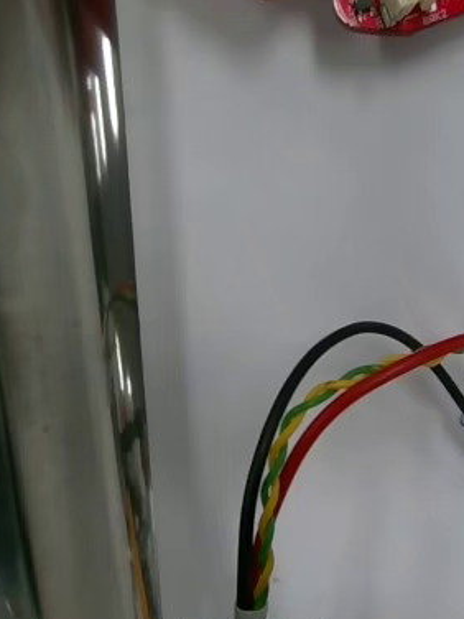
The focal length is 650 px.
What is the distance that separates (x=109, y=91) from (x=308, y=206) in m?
0.04

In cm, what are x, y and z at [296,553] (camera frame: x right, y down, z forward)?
(1.3, 4.9, 12.9)

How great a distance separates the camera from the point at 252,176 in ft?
0.39

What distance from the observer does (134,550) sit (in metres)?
0.12

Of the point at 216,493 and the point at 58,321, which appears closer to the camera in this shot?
the point at 58,321

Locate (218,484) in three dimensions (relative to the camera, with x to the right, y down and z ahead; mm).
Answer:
(-3, 35, 128)

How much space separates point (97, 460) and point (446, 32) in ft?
0.32

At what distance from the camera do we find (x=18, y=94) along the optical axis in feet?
0.33

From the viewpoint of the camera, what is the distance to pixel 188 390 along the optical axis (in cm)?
12.6

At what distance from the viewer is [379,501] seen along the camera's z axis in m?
0.12

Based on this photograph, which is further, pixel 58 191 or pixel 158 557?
pixel 158 557

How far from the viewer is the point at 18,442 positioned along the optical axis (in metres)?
0.10

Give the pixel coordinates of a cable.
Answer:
(367,382)

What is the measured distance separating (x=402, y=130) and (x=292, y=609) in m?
0.10

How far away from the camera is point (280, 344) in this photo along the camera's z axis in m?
0.12

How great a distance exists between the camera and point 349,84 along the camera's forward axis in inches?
4.48

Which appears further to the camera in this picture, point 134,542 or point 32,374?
point 134,542

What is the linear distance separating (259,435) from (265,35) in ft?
0.24
